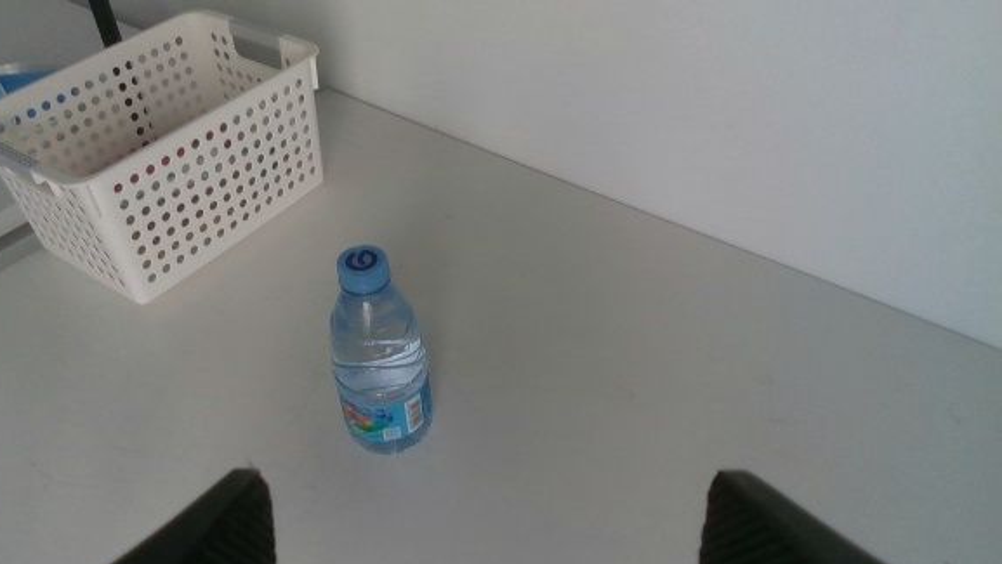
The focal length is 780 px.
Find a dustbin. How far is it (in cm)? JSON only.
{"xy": [151, 148], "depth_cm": 60.4}
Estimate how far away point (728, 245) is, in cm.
72.6
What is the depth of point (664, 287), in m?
0.691
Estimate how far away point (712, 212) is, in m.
0.719
